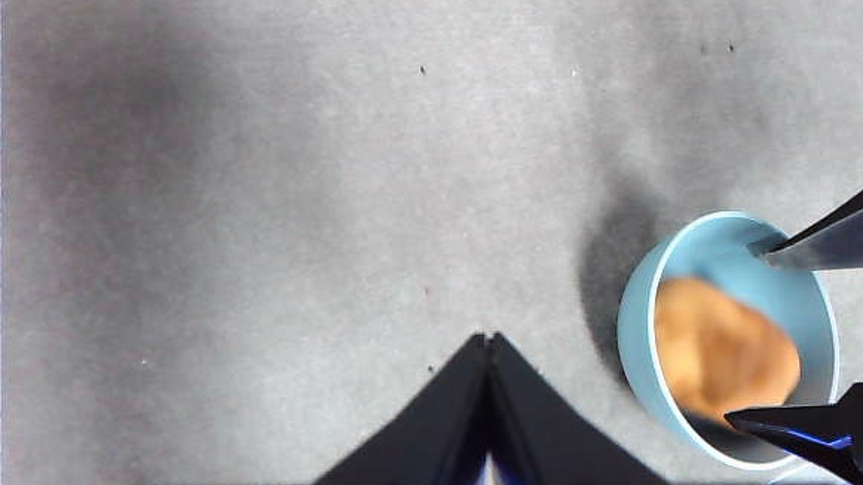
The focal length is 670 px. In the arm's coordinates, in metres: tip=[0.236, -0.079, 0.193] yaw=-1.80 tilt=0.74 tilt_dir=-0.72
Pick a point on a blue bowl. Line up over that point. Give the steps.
Blue bowl: pixel (715, 249)
Spot straight below the gripper: (321, 400)
Gap right in the picture ≈ 0.196 m
Gap up in the picture ≈ 0.076 m
Picture right, in the arm's axes = (cos(yaw), sin(yaw)) = (cos(-1.80), sin(-1.80)) = (-0.227, -0.974)
Picture up, in the arm's axes = (-sin(yaw), cos(yaw)) = (0.974, -0.227)
Move = gap right · picture right + gap up · picture up = 0.196 · (-0.227, -0.974) + 0.076 · (0.974, -0.227) = (0.030, -0.208) m
New position = tip + move = (0.236, -0.079) + (0.030, -0.208) = (0.266, -0.287) m
Length of the move = √(0.030² + (-0.208)²) = 0.210 m
Lined up already (within 0.02 m)? 0.210 ≥ 0.02, so no
